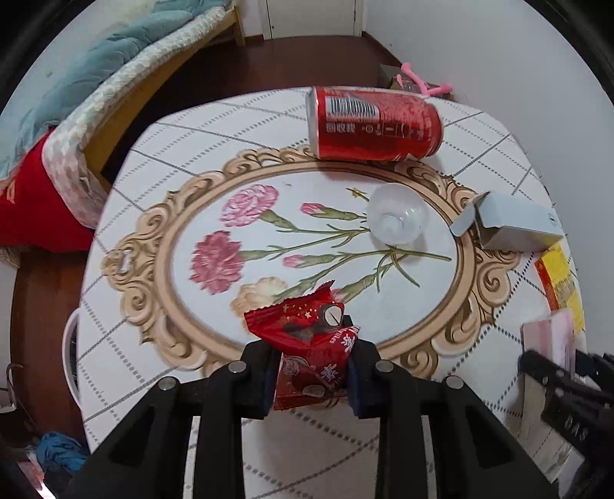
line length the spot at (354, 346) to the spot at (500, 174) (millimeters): 262
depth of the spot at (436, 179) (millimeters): 185
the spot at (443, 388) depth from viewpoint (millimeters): 62
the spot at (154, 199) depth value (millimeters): 189
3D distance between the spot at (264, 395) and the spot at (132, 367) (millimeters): 147
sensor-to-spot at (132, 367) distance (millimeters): 133
